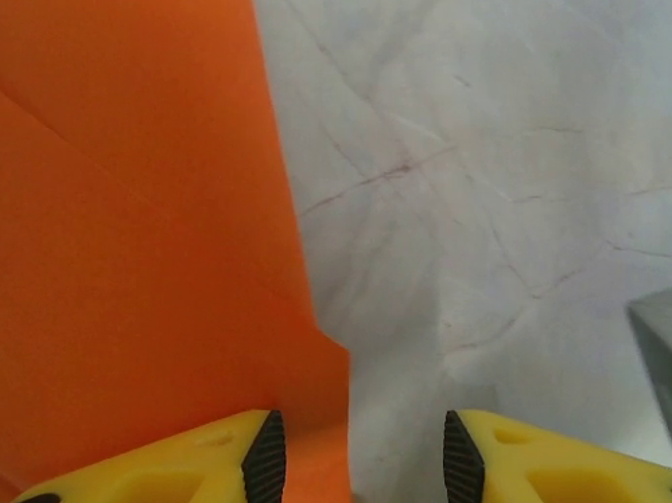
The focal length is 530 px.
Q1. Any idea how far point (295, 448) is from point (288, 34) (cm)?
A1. Looks like 7.3 centimetres.

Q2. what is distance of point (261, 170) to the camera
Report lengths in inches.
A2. 3.4 inches or so.

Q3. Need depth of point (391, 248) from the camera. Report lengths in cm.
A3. Its depth is about 10.6 centimetres.

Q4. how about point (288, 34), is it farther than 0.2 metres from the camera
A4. no

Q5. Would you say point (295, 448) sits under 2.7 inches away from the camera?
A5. no

